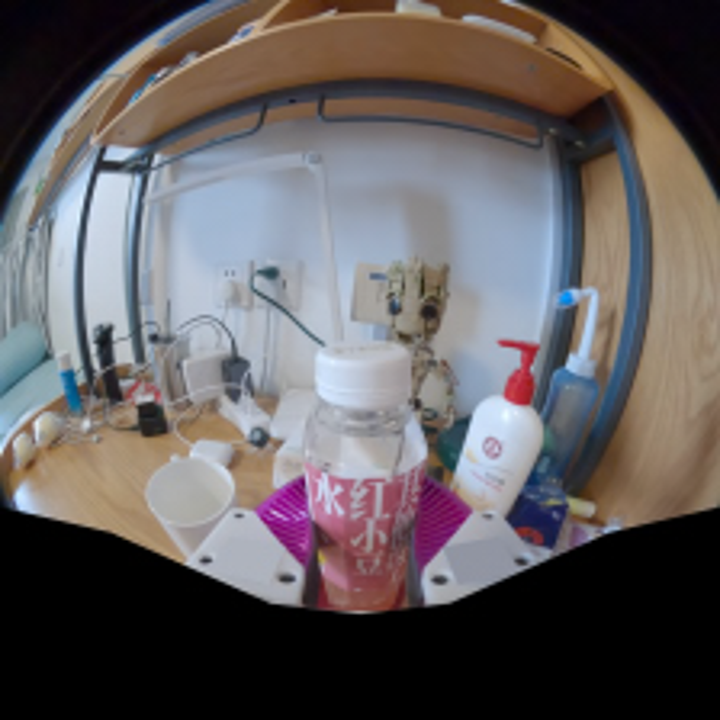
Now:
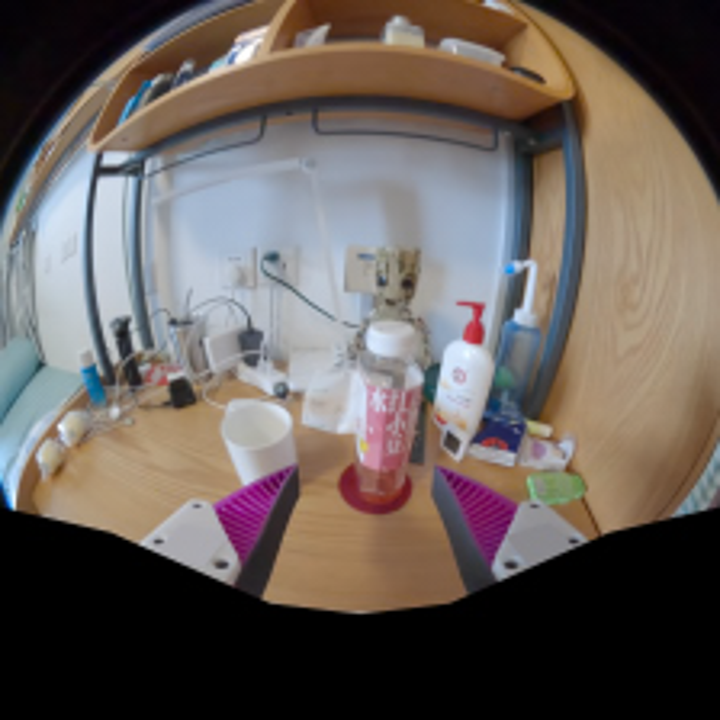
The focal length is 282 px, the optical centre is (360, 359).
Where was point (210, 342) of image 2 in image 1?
[187, 366]
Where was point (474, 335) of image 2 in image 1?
[519, 391]
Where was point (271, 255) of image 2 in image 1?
[268, 270]
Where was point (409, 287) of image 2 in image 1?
[432, 317]
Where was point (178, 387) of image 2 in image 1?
[147, 412]
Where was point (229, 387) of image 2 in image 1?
[207, 421]
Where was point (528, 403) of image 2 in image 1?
[572, 475]
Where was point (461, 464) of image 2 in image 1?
hidden
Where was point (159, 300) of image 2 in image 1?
[153, 311]
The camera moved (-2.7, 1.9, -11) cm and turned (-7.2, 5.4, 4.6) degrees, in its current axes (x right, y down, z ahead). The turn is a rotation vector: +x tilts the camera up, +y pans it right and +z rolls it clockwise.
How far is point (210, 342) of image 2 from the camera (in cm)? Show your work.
In image 1: (187, 366)
Lens distortion: too large to triangulate
Estimated depth ≈ 45.1 cm
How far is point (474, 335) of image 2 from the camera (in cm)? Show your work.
In image 1: (519, 391)
Lens distortion: too large to triangulate
Estimated depth ≈ 32.5 cm
